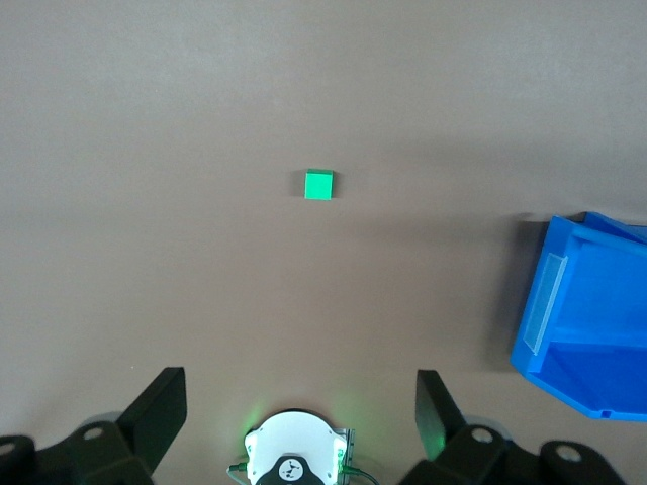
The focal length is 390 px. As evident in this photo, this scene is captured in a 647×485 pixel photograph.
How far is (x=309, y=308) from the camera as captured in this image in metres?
0.617

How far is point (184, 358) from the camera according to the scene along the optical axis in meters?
0.655

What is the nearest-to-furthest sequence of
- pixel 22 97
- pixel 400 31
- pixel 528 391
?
pixel 400 31, pixel 22 97, pixel 528 391

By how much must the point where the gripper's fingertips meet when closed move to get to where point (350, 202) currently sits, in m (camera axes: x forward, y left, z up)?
(0.391, -0.044, 0.125)

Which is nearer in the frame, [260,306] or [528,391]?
[260,306]

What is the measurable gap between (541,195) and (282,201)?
364 millimetres

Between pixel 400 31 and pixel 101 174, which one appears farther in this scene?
pixel 101 174

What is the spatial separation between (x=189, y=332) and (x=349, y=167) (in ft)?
1.213

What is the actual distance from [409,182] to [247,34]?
282 millimetres

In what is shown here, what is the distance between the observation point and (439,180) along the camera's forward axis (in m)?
0.541

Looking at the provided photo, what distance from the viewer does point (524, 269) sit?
58.6 cm

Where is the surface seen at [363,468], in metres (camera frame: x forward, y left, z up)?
(0.740, -0.070, -0.421)

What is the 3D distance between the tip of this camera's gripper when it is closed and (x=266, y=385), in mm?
545

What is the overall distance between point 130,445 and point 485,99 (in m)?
0.531

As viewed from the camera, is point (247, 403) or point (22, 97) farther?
point (247, 403)

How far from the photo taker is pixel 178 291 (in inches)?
24.03

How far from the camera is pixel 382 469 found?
2.426 ft

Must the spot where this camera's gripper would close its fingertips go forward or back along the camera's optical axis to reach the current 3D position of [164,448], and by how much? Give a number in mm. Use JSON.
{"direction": "back", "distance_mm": 35}

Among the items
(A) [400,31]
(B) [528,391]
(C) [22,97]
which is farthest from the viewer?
(B) [528,391]

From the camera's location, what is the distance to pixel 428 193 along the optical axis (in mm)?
548

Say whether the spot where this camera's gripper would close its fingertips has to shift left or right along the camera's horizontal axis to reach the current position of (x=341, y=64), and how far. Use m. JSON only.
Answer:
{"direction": "right", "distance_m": 0.029}

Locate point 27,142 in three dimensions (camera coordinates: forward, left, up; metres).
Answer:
(0.533, 0.410, 0.143)

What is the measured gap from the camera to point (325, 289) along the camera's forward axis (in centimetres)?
60.4

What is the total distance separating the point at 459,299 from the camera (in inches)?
23.87

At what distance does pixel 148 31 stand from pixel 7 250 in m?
0.393

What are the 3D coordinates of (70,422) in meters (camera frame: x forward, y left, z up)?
(0.710, 0.469, -0.322)

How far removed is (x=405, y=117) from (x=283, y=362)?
42.7 cm
